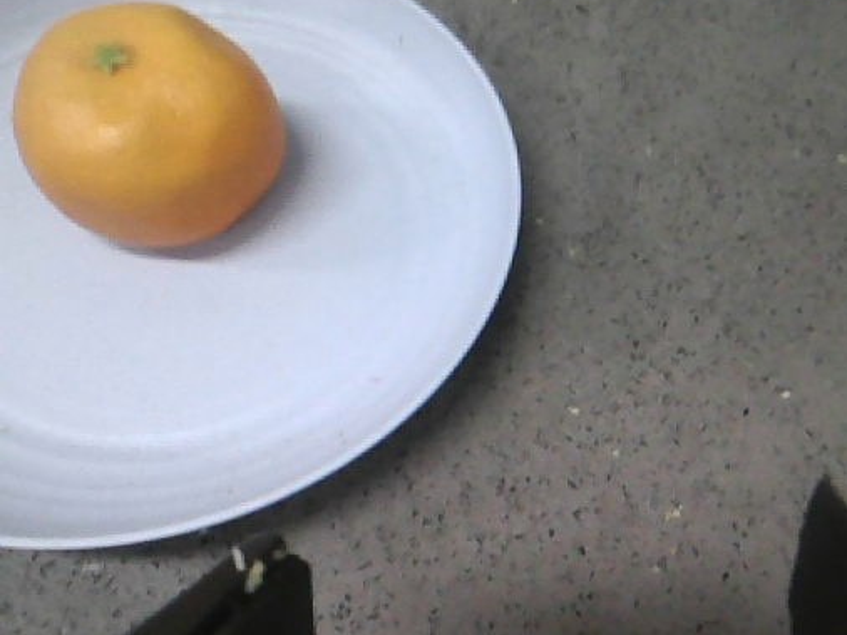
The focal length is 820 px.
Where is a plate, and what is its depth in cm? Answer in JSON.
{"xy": [184, 387], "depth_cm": 25.0}
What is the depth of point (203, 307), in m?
0.263
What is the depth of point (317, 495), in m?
0.241
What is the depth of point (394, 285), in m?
0.269
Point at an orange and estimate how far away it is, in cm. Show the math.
Location: (151, 133)
Endpoints: (59, 209), (229, 39)
Span in the image = √((229 - 59)² + (209 - 39)²) = 240 px
Physical span ≈ 6.9 cm
Depth = focal length · physical span / span in the image = 820 · 6.9 / 240 = 23.6 cm
